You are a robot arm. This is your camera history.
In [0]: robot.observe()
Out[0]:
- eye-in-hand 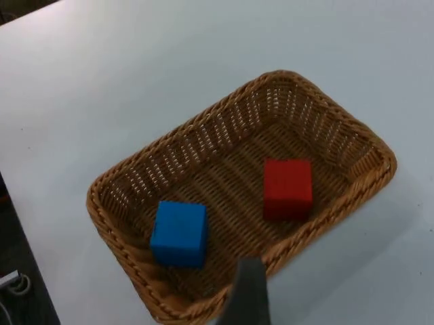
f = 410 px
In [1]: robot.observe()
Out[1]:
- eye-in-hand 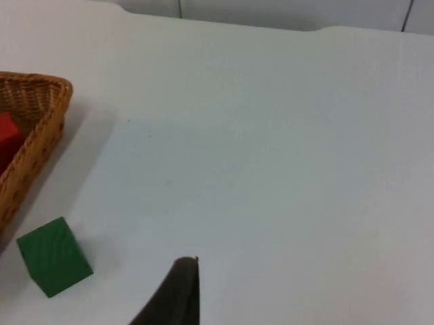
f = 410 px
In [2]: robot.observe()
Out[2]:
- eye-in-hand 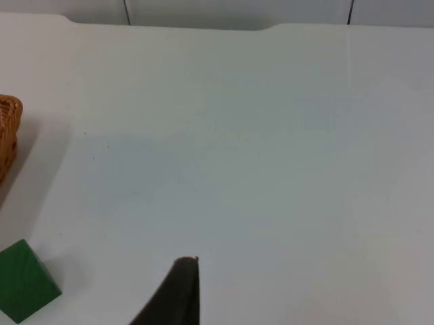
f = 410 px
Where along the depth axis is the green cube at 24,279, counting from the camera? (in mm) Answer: 385 mm
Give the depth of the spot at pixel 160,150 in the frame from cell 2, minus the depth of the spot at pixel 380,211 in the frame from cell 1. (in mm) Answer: 80 mm
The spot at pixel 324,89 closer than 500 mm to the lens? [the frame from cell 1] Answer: No
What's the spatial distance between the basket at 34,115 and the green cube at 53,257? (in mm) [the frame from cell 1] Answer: 273 mm
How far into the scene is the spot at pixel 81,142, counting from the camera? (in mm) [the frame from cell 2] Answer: 565 mm
